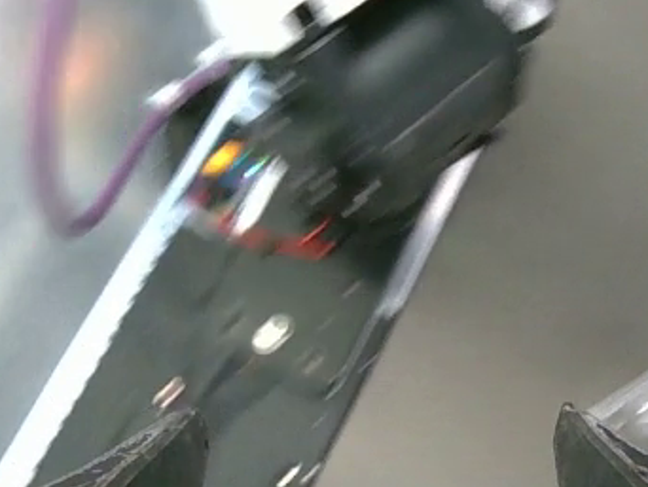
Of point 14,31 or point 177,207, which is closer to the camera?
point 177,207

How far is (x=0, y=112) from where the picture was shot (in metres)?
0.401

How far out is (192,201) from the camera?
37.6 cm

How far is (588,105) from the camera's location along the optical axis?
386 millimetres

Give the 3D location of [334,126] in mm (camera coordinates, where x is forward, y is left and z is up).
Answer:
(232, -4, 35)

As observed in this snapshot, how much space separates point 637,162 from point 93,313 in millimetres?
279

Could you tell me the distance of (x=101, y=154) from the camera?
390 mm

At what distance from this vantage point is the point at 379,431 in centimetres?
33.3

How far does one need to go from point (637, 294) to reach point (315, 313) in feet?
0.513

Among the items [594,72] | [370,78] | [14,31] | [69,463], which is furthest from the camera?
[14,31]

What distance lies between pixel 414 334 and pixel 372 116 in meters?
0.144

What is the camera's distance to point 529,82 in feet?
1.290

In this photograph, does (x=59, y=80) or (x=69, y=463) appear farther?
(x=59, y=80)

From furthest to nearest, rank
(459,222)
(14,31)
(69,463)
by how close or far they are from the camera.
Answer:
(14,31), (459,222), (69,463)

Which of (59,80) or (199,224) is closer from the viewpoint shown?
(199,224)

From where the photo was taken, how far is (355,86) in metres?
0.230

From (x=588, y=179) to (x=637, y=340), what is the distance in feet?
0.283

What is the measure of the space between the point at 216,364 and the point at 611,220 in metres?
0.205

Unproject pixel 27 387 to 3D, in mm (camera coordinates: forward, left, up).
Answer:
(348, 135, -66)

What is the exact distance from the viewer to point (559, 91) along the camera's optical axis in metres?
0.390

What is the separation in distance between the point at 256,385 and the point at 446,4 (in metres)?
0.188

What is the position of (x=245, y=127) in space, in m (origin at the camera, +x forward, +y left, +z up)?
(0.390, 0.039, 0.057)

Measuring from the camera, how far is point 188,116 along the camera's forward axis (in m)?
0.395
